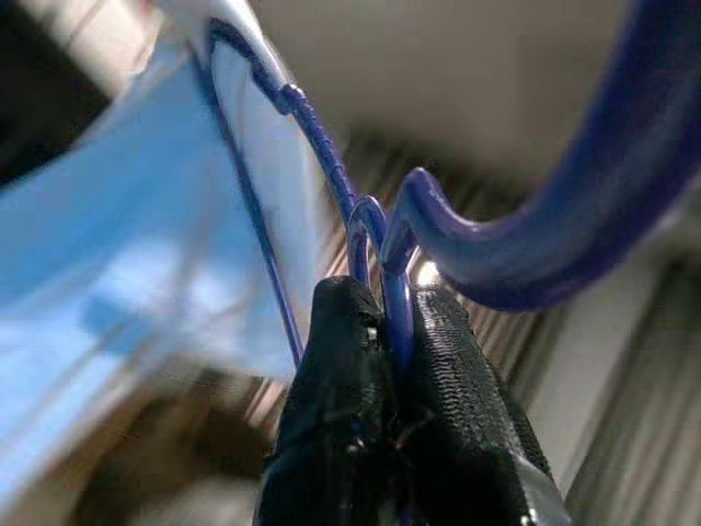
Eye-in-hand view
What distance separates the point at (483, 385) from the camera in centimeters?
6.2 cm
Find the depth of the point at (380, 335). Report lengths in centimeters.
6.9 cm
Guess how far the point at (426, 290) is from the lens. Report lengths in centimeters.
7.7 cm
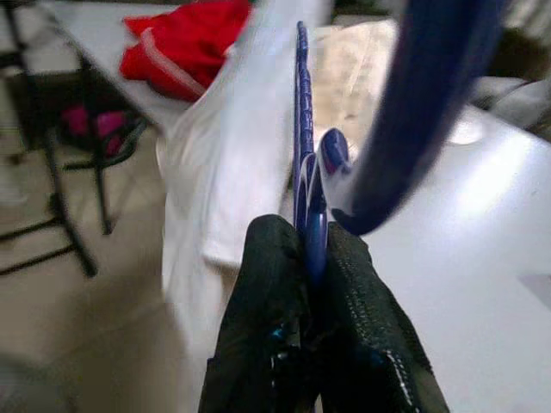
What distance separates the point at (329, 52) from the camera in centimeters?
50.7 cm
Find the depth of the point at (408, 177). Report lengths in centimeters.
5.5 cm
Guess how far the point at (250, 245) is from the lens. Report lengths in centimeters.
7.5 cm
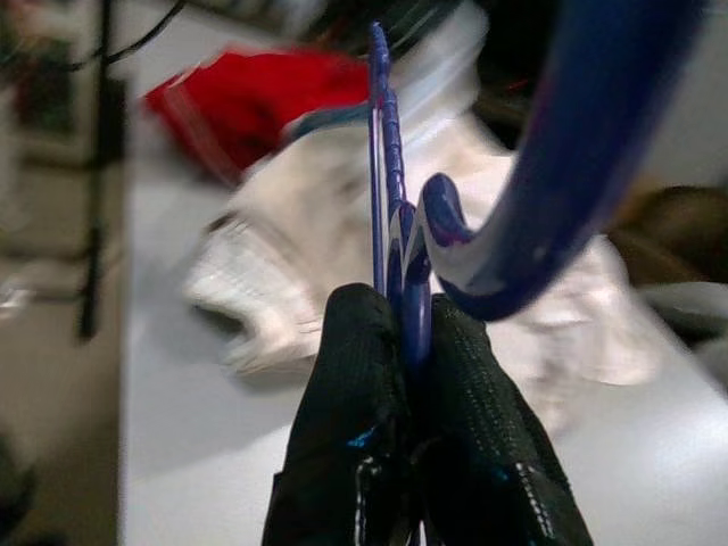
What distance separates the point at (479, 336) from the camera in centimeters?
7.3 cm
Find the depth of the point at (198, 412). Report lengths in centimeters.
27.7 cm
Guess how far the point at (207, 270) is from the lens. Report lengths in centimeters.
28.9 cm
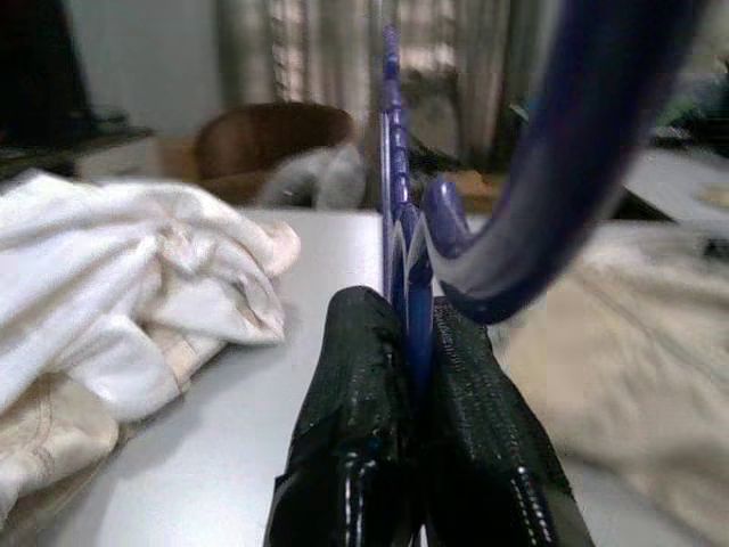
What distance separates the point at (603, 308) from the camera in centimeters?
31.3 cm
Find the depth of the point at (492, 409). Report lengths in centimeters.
6.1 cm
Guess how far the point at (597, 96) is from the lens. Report lengths in centimeters.
4.4 cm
